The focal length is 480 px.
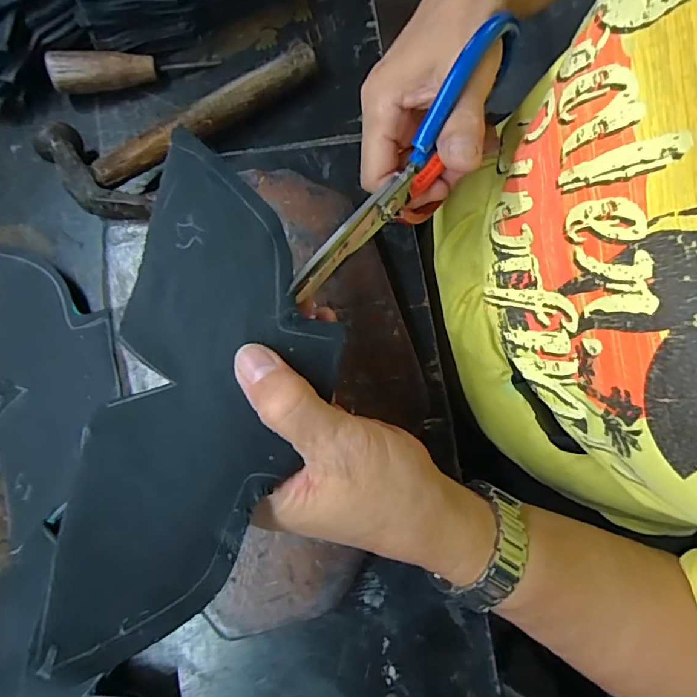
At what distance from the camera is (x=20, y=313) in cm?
31.6

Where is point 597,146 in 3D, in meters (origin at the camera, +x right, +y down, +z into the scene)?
(0.104, -0.085, 0.198)

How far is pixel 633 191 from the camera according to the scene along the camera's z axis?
0.606ft

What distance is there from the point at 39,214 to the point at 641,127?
36.5 cm

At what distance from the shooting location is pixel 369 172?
0.264 metres

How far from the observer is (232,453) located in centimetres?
18.5

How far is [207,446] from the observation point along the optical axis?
0.184 metres

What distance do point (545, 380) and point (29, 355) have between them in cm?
31.1

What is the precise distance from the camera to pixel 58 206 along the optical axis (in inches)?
13.32

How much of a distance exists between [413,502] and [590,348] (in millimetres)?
103

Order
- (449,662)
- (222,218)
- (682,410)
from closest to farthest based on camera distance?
(682,410), (222,218), (449,662)

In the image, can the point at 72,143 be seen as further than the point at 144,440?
Yes

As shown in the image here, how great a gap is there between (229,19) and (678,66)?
312mm

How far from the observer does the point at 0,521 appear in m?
0.300

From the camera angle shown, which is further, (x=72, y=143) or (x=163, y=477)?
(x=72, y=143)

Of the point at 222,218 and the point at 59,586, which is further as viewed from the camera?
the point at 222,218

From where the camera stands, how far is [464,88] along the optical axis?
0.214 metres

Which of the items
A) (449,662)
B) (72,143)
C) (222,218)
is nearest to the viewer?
(222,218)

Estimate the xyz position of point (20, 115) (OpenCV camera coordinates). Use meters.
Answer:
(-0.237, -0.169, 0.352)

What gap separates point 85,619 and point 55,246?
27.0cm

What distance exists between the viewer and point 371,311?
297 mm

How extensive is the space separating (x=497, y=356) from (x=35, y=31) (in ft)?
1.255

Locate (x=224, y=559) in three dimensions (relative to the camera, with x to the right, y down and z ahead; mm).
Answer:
(-43, 74, 169)
